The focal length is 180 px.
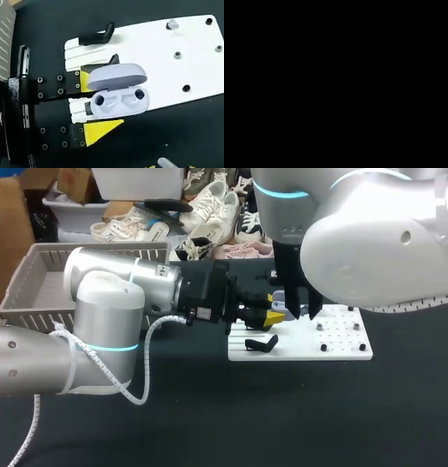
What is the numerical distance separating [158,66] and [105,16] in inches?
6.07

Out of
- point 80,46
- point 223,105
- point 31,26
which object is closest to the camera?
point 223,105

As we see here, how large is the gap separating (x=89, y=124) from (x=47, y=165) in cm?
22.5

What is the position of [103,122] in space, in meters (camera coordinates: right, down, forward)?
(-0.008, 0.031, 0.151)

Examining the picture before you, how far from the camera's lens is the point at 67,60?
1.115ft

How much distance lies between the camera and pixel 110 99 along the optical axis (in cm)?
15.0

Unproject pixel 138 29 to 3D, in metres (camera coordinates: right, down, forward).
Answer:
(0.045, -0.101, 0.327)

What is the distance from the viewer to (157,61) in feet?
1.001

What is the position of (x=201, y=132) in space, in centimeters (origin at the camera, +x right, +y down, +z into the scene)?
(14.7, 8.2, 27.0)

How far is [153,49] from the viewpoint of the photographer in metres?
0.312

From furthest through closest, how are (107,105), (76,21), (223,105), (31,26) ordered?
(31,26) > (76,21) > (223,105) > (107,105)

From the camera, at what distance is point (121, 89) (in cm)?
15.1

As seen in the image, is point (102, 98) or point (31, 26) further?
point (31, 26)

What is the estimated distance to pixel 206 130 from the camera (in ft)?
0.882

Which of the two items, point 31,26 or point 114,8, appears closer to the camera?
point 114,8

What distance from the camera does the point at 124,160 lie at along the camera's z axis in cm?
28.5

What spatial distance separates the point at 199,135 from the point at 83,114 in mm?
199

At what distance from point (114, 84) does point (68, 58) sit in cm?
21.9

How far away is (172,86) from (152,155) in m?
0.119

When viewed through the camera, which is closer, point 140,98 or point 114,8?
point 140,98

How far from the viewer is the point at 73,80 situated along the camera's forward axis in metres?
0.159

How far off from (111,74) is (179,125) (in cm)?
19.5

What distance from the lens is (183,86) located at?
278mm
